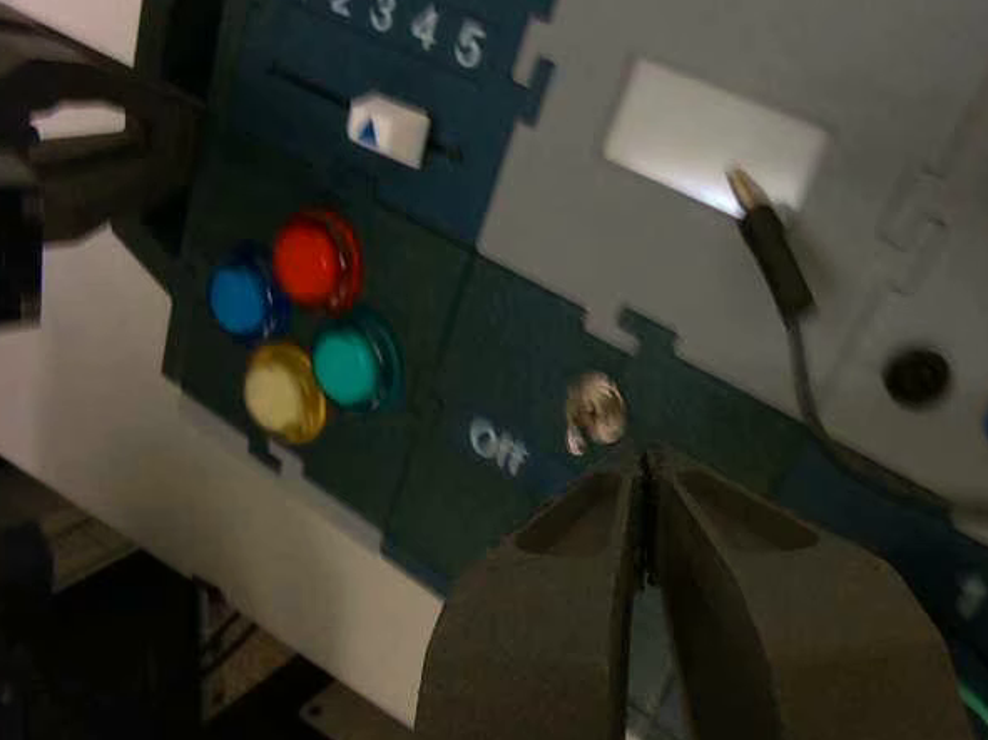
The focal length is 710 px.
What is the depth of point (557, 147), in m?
0.180
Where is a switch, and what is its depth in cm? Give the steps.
Pixel: (387, 124)
Endpoints: (348, 113), (425, 141)
Span in the image = √((425 − 348)² + (141 − 113)²) = 82 px
Real span ≈ 2.1 cm
Depth = focal length × real span / span in the image = 710 × 2.1 / 82 = 18.2 cm
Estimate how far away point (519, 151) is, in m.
0.184
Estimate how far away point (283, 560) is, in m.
0.374
